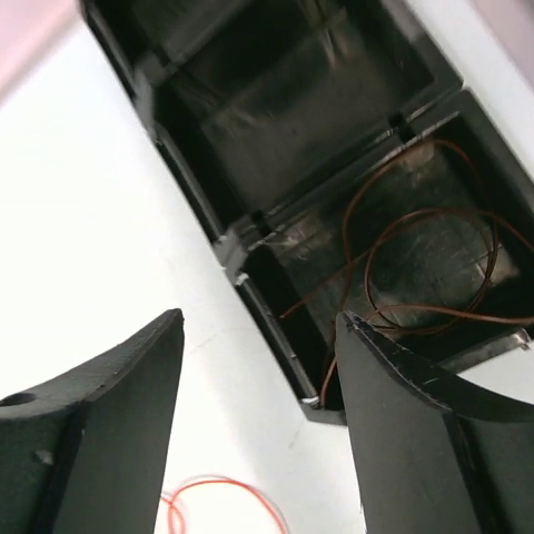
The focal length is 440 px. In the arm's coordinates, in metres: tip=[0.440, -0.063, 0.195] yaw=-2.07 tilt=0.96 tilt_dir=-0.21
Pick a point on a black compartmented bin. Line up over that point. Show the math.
Black compartmented bin: at (273, 102)
Spot straight below the gripper: (353, 296)
Error right in the picture ≈ -0.055 m
Error up in the picture ≈ 0.143 m
Picture right, in the arm's axes = (cos(yaw), sin(yaw)) = (cos(-2.07), sin(-2.07)) = (-0.479, -0.878)
Picture up, in the arm's axes = (-sin(yaw), cos(yaw)) = (0.878, -0.479)
Move = error right × picture right + error up × picture up = -0.055 × (-0.479, -0.878) + 0.143 × (0.878, -0.479) = (0.152, -0.020) m
New position = tip + move = (0.440, -0.063) + (0.152, -0.020) = (0.592, -0.083) m
Length of the move = √(0.152² + (-0.020)²) = 0.153 m
Lined up to begin with (within 0.02 m)? 0.153 ≥ 0.02, so no
